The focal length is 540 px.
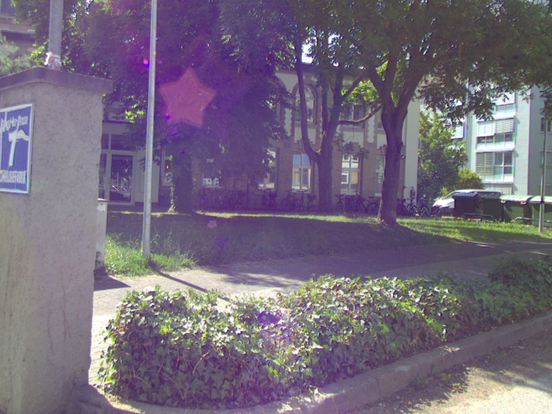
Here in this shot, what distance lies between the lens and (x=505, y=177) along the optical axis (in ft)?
186

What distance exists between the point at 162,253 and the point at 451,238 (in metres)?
9.04

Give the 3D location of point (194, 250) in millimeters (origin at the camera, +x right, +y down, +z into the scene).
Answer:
(-1422, 719, 9365)

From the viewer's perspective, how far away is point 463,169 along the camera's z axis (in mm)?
55142

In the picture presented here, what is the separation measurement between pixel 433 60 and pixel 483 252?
4.36 m

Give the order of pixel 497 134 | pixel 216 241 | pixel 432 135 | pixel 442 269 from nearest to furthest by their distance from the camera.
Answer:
1. pixel 442 269
2. pixel 216 241
3. pixel 432 135
4. pixel 497 134

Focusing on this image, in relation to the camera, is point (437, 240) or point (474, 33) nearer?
point (474, 33)

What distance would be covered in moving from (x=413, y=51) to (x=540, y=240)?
6763mm

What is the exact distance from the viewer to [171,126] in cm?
1379

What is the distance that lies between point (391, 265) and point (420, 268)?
44 centimetres

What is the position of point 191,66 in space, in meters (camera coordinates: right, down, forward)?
(-2.22, -3.52, 13.82)

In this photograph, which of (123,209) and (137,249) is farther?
(123,209)

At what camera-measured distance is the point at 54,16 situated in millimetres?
3124

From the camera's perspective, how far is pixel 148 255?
7.95 m

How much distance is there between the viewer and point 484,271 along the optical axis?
31.2ft

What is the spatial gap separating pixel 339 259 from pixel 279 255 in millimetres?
1037

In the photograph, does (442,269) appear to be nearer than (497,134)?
Yes

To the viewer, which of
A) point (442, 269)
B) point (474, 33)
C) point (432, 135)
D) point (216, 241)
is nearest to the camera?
point (474, 33)

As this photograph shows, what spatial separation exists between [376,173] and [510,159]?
106ft

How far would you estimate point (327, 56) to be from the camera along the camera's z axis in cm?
836

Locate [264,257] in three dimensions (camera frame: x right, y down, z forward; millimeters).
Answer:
(-229, 838, 9576)

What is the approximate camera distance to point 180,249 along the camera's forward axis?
889cm

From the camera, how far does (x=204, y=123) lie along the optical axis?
1342 cm
